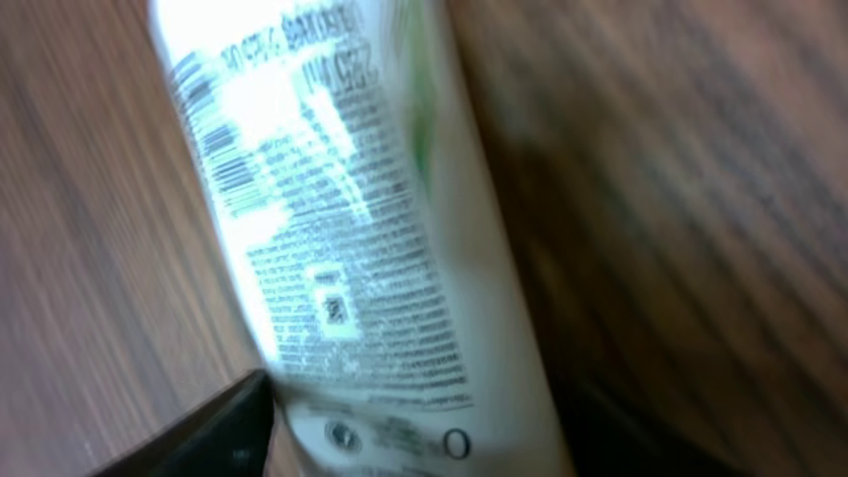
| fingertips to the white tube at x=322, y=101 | 6.5 cm |
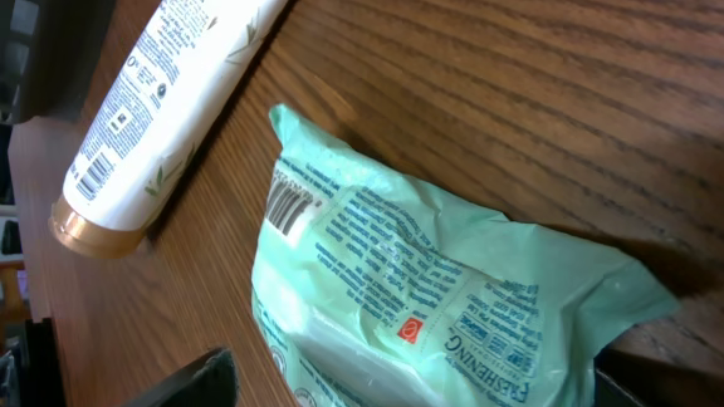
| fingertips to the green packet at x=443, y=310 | 2.0 cm |
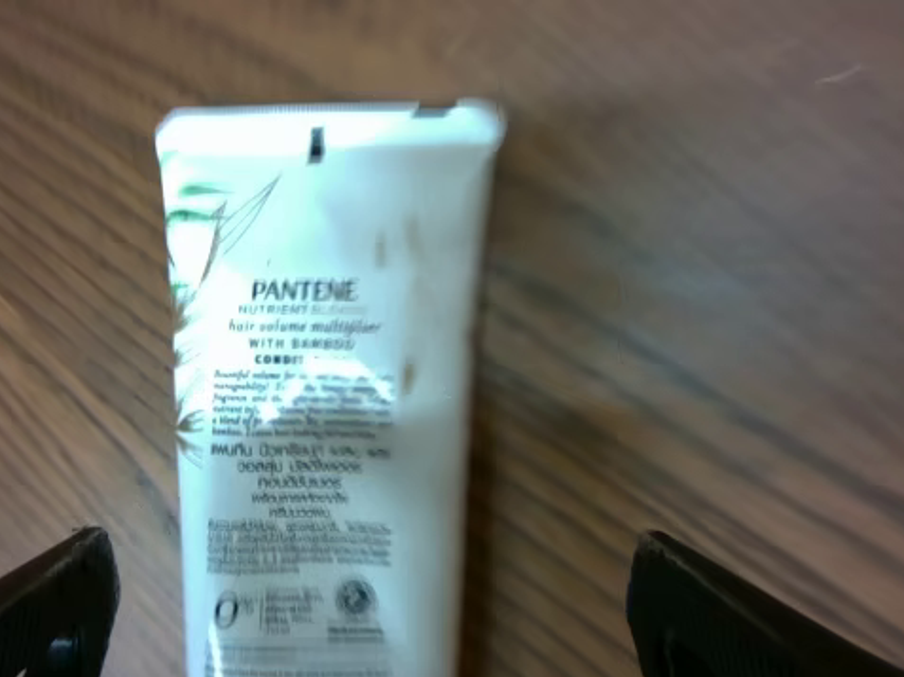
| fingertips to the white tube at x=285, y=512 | 2.4 cm |
